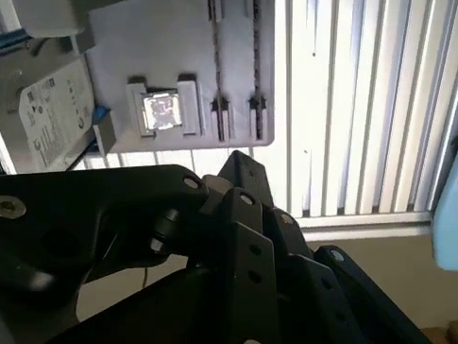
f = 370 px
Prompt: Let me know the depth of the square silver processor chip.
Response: 35 cm

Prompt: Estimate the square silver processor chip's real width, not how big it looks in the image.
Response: 3 cm

